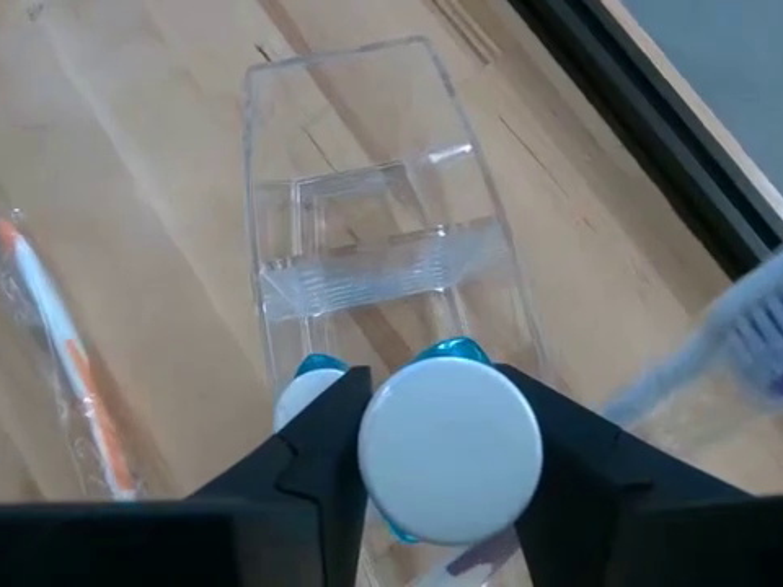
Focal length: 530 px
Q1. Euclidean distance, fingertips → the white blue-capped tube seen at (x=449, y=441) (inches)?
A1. approximately 1.7 inches

